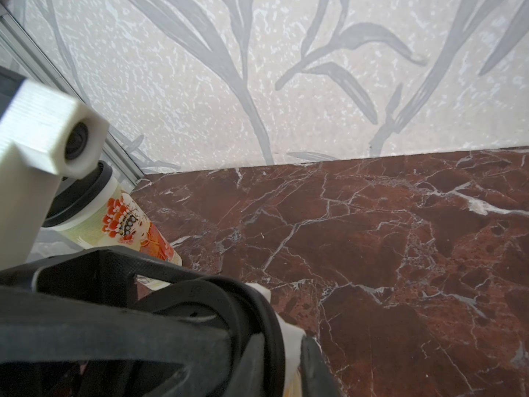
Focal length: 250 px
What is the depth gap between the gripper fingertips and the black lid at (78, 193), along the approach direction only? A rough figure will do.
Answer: 17 centimeters
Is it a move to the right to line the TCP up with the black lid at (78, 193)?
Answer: No
